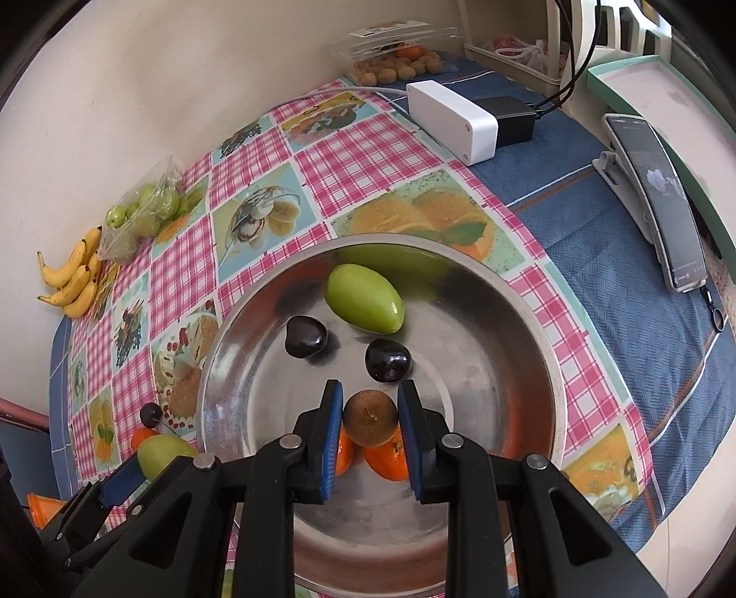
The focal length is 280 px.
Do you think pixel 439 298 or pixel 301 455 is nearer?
pixel 301 455

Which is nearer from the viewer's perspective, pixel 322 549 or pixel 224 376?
pixel 322 549

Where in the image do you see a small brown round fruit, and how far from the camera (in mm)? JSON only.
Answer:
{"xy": [370, 417], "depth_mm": 114}

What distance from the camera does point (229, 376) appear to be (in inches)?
7.37

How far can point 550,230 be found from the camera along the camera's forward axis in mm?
174

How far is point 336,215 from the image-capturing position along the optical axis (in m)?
0.230

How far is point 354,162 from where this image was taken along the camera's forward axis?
0.250m

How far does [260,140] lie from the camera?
0.329 metres

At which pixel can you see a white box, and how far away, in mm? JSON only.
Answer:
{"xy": [453, 121], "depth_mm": 190}

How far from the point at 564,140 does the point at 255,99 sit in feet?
1.469

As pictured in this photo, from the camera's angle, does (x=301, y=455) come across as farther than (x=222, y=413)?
No

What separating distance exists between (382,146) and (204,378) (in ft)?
0.865

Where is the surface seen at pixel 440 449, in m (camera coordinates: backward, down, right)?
(-0.072, 0.038, 0.021)

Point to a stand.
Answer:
[625,190]

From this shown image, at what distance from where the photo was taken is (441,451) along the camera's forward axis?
0.236ft

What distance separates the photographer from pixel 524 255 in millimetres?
174

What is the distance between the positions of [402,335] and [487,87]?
34.6 centimetres

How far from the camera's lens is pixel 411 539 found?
133 mm

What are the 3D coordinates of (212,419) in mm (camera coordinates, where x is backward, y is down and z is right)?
(-171, 74, -111)

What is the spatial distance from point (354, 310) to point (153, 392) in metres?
0.246
